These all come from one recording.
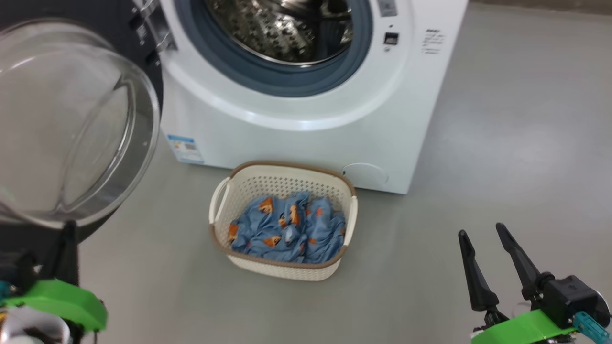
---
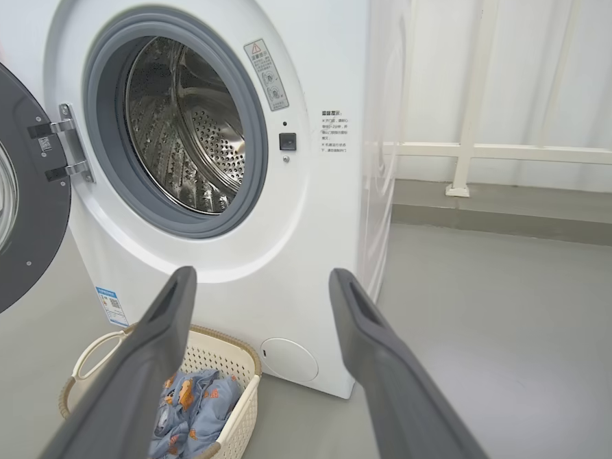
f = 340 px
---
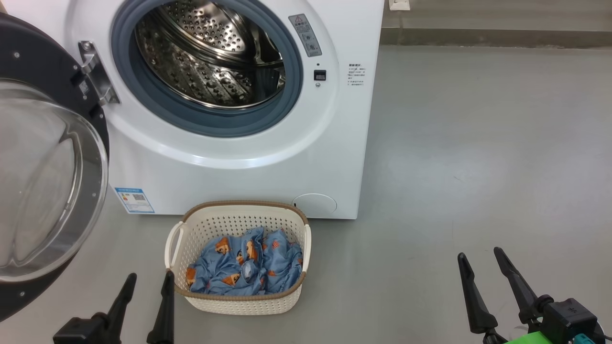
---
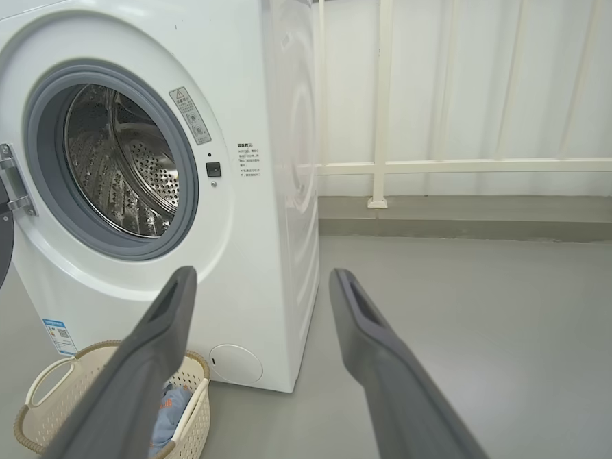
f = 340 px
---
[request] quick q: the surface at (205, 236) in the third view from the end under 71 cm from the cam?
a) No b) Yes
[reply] b) Yes
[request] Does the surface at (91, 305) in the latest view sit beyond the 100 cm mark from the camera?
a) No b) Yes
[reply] a) No
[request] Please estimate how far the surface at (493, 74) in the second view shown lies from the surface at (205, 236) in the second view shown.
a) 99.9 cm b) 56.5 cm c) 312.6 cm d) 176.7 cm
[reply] a) 99.9 cm
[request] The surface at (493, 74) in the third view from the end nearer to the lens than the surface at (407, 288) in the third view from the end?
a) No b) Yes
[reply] a) No
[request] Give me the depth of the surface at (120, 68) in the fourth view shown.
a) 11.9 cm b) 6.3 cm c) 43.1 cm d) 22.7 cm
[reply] c) 43.1 cm
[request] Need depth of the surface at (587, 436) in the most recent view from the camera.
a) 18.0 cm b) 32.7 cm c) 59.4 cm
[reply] c) 59.4 cm
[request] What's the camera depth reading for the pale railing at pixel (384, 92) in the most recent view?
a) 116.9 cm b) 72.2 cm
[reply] a) 116.9 cm
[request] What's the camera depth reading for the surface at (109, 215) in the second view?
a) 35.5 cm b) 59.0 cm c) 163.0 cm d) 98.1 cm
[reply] b) 59.0 cm
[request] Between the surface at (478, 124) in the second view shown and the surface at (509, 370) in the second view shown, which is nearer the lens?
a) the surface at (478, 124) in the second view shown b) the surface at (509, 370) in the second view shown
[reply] b) the surface at (509, 370) in the second view shown
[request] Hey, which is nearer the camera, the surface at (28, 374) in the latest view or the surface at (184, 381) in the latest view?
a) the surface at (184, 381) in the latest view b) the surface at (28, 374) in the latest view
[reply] a) the surface at (184, 381) in the latest view
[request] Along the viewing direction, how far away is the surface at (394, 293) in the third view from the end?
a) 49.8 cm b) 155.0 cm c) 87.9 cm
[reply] c) 87.9 cm
